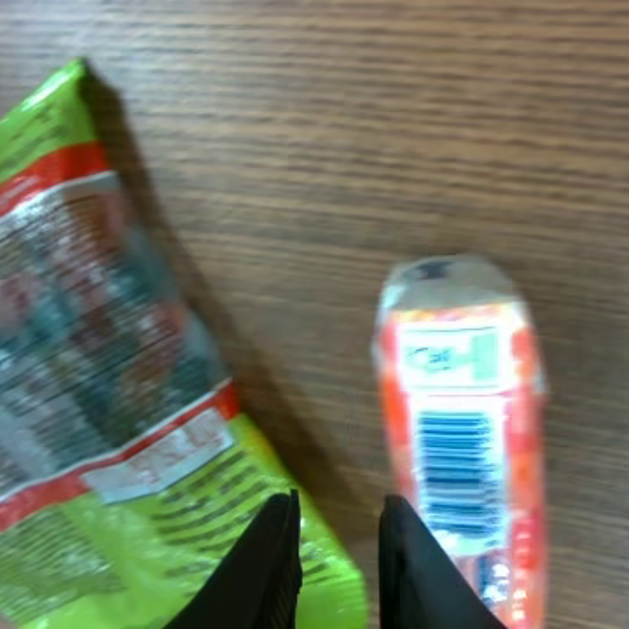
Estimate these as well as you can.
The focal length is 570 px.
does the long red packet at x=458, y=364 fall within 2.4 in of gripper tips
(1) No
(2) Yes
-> 2
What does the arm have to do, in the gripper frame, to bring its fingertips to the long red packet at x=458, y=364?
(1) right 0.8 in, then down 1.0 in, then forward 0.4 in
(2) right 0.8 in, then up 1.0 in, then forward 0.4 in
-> 2
